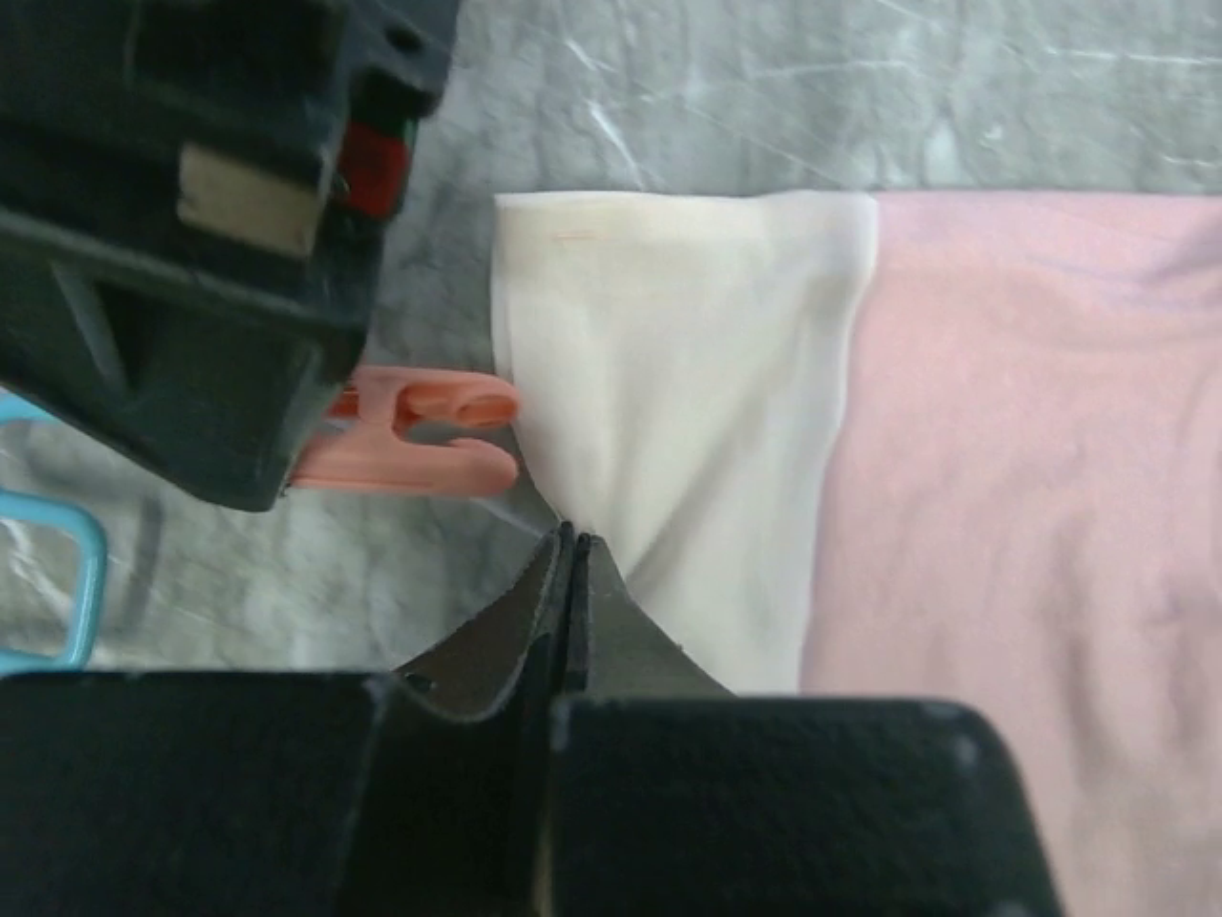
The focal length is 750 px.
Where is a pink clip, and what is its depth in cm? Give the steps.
Pixel: (367, 457)
Edge pixels: (402, 491), (410, 369)
Size in pixels = √((410 - 402)² + (491 - 369)²) = 122 px
Actual size ≈ 2.2 cm
Depth = focal length · actual size / size in pixels = 750 · 2.2 / 122 = 13.5 cm
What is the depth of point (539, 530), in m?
0.154
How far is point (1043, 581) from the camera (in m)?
0.160
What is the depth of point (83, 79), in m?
0.044
